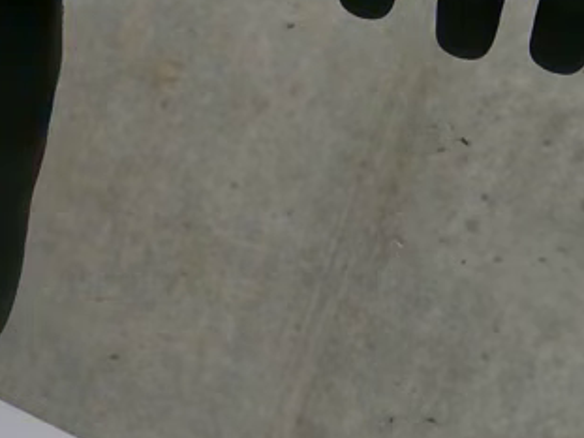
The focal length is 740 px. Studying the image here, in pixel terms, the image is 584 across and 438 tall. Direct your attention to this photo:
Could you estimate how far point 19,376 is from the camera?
851 mm

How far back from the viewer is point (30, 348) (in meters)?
0.849

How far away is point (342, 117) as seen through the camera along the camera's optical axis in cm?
74.7

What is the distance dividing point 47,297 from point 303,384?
0.319 m

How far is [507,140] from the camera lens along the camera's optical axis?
68.5cm

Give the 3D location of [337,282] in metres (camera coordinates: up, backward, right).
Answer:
(-0.064, -0.728, 0.045)

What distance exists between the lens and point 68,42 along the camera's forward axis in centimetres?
87.7

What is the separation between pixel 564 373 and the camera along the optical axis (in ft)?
2.100

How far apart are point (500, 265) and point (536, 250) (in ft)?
0.114

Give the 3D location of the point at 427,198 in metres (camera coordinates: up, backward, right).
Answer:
(0.019, -0.705, 0.129)

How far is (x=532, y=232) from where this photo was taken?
2.185ft

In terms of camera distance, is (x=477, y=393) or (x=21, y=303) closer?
(x=477, y=393)

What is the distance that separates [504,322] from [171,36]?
462mm

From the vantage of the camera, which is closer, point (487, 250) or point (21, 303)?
point (487, 250)

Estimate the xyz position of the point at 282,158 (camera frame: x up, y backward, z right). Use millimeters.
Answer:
(59, -764, -8)

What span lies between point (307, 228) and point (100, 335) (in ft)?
0.867

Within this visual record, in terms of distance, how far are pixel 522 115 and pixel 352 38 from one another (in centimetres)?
18.7

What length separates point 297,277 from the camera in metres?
0.743

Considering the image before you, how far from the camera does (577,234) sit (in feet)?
2.136

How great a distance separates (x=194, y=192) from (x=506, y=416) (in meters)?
0.389
